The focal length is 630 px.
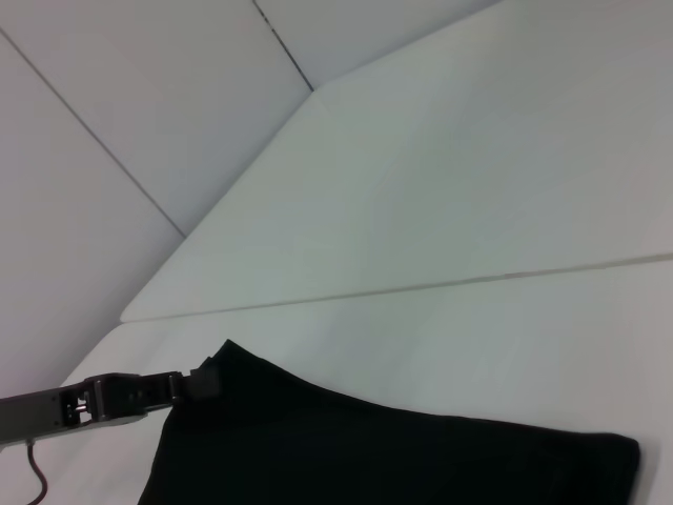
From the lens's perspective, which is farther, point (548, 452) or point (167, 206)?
point (167, 206)

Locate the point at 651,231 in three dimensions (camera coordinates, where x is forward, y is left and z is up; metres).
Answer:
(0.391, -0.188, 0.014)

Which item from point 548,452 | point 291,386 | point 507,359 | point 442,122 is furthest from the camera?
point 442,122

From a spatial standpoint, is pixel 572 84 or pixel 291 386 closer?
pixel 291 386

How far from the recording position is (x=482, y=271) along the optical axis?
458mm

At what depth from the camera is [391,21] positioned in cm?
100.6

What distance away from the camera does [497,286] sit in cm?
43.5

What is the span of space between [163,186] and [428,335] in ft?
2.056

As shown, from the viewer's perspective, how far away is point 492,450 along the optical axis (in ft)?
1.083

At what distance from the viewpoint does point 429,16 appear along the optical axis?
97.6 cm

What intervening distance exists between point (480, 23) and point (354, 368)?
631mm

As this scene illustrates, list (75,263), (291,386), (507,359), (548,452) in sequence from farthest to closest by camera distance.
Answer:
(75,263)
(291,386)
(507,359)
(548,452)

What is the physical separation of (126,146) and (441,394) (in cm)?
68.4

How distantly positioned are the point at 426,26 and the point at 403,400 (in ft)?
2.443

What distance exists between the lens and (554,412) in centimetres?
33.0

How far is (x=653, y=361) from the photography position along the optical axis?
1.051 feet

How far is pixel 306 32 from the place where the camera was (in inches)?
42.39

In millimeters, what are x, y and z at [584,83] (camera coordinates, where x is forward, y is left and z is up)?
(588, -221, 156)

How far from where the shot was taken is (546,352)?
36.5 centimetres

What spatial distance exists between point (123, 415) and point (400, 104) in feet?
1.848

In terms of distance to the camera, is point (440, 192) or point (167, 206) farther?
point (167, 206)

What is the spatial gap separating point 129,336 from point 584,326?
57.1 cm

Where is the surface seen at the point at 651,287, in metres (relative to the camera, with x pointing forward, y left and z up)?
(0.358, -0.172, -0.019)
